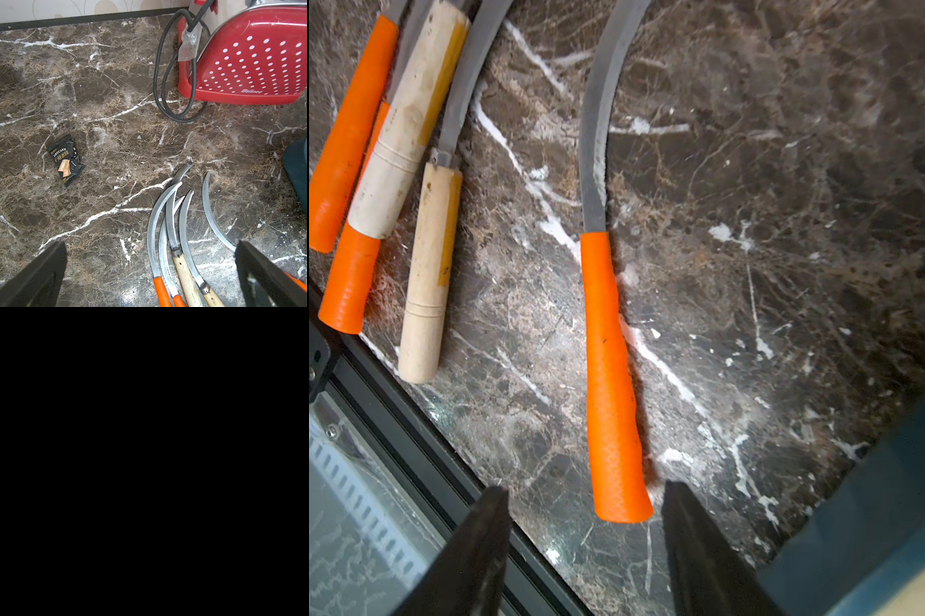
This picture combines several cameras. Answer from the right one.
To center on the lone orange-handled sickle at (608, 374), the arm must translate right.
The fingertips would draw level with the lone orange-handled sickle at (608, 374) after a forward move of 8.5 centimeters.
